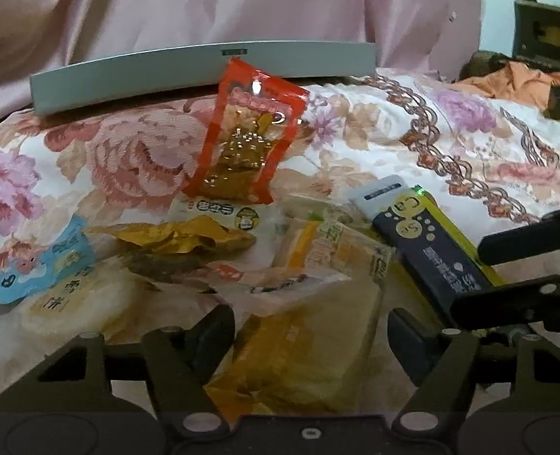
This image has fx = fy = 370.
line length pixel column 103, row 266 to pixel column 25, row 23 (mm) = 342
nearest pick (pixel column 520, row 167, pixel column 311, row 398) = pixel column 311, row 398
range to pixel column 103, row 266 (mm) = 192
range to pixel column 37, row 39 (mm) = 352
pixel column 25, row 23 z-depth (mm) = 303
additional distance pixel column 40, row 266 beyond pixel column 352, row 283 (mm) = 37
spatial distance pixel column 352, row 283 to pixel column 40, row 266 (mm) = 174
